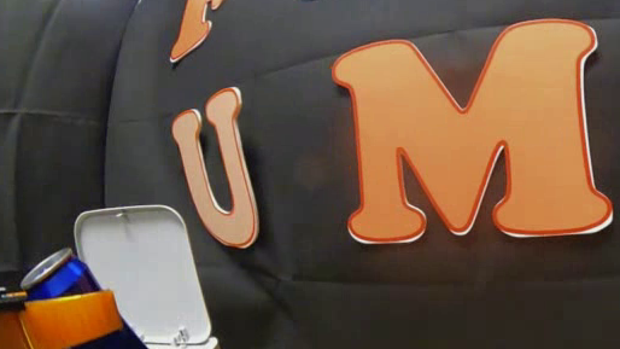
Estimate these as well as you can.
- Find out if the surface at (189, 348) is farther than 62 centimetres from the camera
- no
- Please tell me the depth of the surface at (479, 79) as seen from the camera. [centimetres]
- about 42.7 centimetres
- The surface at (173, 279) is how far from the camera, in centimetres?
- about 46.4 centimetres
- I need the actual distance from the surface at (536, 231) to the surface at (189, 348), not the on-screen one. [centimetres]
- about 47.6 centimetres
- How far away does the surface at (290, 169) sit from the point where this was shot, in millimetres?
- about 620 millimetres
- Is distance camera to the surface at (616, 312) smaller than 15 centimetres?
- no
